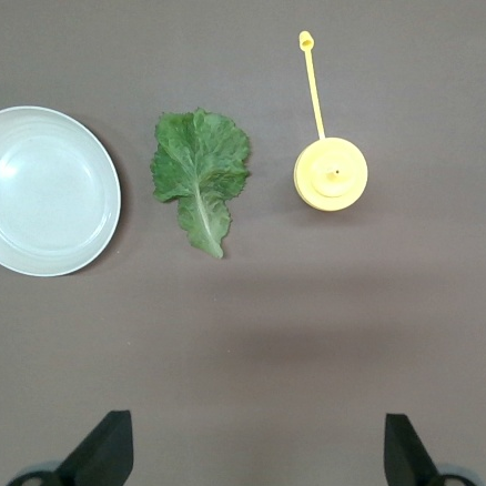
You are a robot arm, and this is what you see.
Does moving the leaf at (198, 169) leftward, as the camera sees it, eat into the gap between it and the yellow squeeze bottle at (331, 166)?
no

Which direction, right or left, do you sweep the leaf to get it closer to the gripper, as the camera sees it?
right

